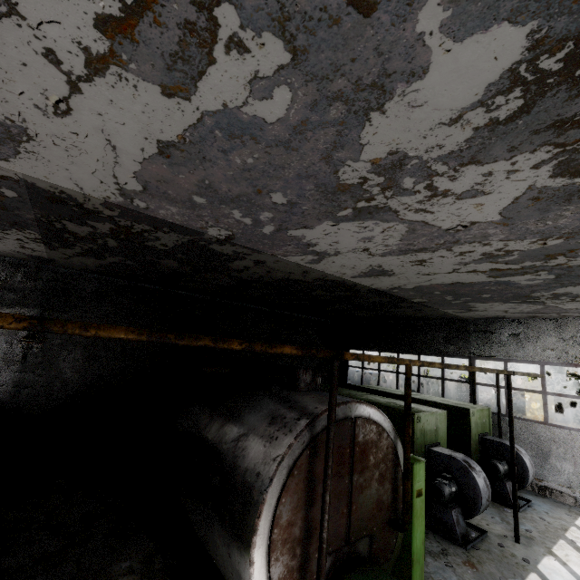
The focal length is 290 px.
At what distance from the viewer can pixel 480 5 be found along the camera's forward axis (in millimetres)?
1968

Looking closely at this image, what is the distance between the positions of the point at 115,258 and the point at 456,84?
33.7 ft

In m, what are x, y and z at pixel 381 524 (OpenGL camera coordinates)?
(1.66, -4.22, -5.22)

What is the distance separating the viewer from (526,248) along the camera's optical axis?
570 cm

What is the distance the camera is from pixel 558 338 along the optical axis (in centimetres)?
1181

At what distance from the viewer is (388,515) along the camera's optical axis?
17.6 ft

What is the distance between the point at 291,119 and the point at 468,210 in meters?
3.18

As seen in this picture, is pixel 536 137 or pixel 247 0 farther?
pixel 536 137

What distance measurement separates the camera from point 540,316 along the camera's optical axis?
12.1 m

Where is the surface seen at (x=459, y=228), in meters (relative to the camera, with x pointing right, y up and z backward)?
(3.02, 1.09, -5.16)

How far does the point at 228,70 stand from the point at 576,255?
7.10m

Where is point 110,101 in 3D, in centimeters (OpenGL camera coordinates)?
(-192, 202, -310)

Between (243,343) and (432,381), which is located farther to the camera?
(432,381)

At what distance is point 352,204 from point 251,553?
5.12m

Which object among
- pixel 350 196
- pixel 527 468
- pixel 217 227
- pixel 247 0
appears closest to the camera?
pixel 247 0

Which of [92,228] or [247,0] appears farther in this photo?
[92,228]

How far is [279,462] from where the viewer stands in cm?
414

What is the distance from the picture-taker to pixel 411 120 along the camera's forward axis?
2.95 meters

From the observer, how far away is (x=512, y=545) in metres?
7.79

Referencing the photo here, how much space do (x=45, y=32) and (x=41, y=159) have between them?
2.51 m

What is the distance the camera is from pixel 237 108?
9.93ft

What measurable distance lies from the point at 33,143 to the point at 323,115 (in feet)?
13.1

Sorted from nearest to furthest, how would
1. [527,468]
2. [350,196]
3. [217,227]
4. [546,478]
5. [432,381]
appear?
[350,196] → [217,227] → [527,468] → [546,478] → [432,381]
